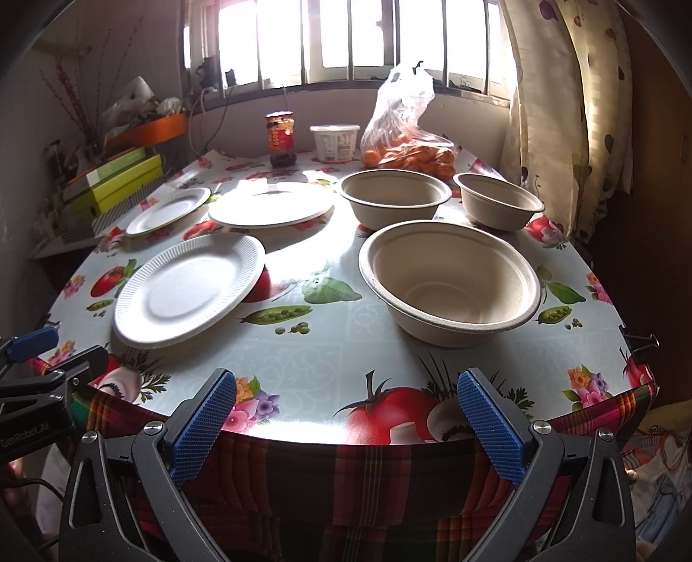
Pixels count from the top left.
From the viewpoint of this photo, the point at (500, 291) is 18.7 cm away.
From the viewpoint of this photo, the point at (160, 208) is 42.8 cm away.
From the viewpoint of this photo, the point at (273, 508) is 10.8 cm away.
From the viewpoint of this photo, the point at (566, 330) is 17.3 cm away.
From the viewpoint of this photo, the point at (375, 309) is 20.6 cm away.
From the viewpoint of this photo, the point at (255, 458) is 11.9 cm away.
